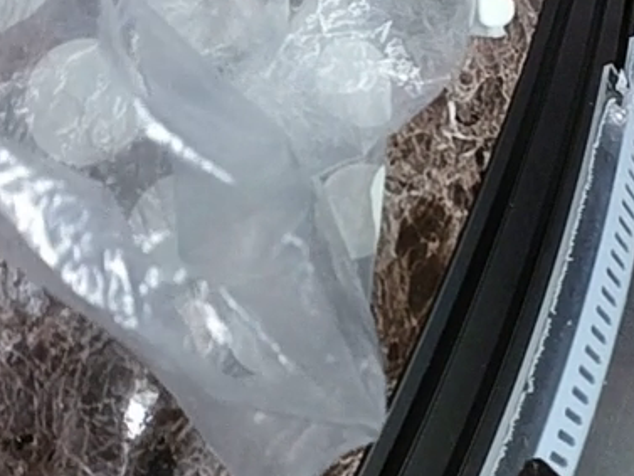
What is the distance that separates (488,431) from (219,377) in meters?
0.118

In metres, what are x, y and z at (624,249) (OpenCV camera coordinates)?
(0.166, 0.009, 0.283)

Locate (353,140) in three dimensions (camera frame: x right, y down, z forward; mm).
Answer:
(12, -31, 183)

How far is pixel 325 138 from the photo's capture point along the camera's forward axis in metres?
0.177

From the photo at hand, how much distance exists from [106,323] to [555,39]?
0.249 m

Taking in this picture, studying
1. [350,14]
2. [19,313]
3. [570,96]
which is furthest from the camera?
[570,96]

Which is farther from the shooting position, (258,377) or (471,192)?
(471,192)

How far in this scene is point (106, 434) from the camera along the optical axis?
0.138 m

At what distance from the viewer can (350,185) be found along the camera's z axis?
0.599ft

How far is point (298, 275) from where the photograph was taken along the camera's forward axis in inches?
6.68

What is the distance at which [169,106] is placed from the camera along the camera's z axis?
15.1 centimetres

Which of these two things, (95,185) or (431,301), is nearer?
(95,185)

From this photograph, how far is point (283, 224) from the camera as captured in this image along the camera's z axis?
0.550ft

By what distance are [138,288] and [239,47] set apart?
0.249ft

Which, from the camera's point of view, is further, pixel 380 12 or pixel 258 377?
pixel 380 12

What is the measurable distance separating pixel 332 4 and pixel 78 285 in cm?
12.0

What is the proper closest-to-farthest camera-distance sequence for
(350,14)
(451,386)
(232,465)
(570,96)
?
(232,465) < (350,14) < (451,386) < (570,96)

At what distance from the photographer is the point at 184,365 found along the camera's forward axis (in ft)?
0.485

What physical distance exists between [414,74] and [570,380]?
0.158 meters

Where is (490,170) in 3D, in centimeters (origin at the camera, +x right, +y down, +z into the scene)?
(7.0, -2.7, 22.6)

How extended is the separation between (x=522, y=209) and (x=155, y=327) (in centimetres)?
16.2

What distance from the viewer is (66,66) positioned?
137mm

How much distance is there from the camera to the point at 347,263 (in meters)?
0.180
